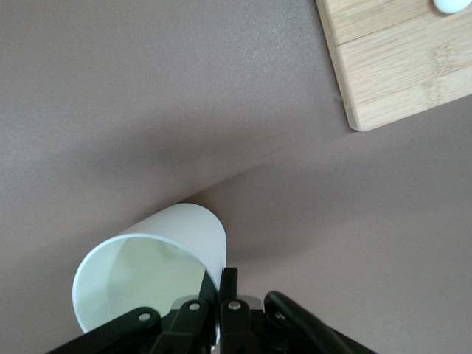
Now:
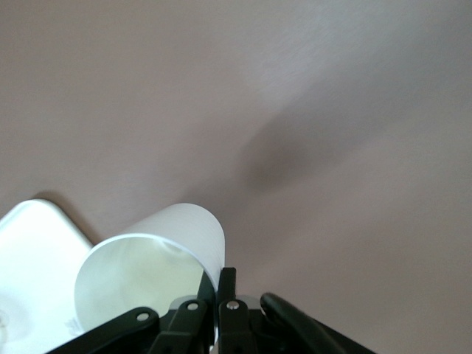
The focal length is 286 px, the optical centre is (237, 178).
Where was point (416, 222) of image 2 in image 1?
[55, 291]
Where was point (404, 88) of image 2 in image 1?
[46, 125]
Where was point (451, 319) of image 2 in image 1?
out of view
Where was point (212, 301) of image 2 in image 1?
on the gripper
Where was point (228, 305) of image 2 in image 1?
on the gripper
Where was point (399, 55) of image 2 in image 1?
[41, 79]
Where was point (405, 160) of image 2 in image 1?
[45, 214]
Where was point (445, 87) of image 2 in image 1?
[97, 141]
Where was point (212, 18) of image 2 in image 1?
out of view
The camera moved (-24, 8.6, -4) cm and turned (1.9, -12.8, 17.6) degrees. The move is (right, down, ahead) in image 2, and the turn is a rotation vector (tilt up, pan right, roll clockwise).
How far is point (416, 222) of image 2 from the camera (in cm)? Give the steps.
Same point in image 1: (55, 291)
Lens distortion: small
Without the rotation = (55, 291) rotated by (-1.9, 12.8, -17.6) degrees = (171, 328)
Parallax in x = 171 - 416 = -245 px
Pixels from centre = 171 - 237 = -66 px
Depth = (focal length · move right - pixels from centre · move ahead) / parallax = (286 · (-24) - (-66) · (-4)) / (-245) = (-6864 - 264) / (-245) = -7128 / (-245) = 29.1 cm
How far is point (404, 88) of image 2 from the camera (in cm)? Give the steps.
Same point in image 1: (46, 125)
Lens distortion: small
Without the rotation = (46, 125) rotated by (-1.9, 12.8, -17.6) degrees = (123, 184)
Parallax in x = 123 - 404 = -281 px
Pixels from centre = 123 - 237 = -114 px
Depth = (focal length · move right - pixels from centre · move ahead) / parallax = (286 · (-24) - (-114) · (-4)) / (-281) = (-6864 - 456) / (-281) = -7320 / (-281) = 26.0 cm
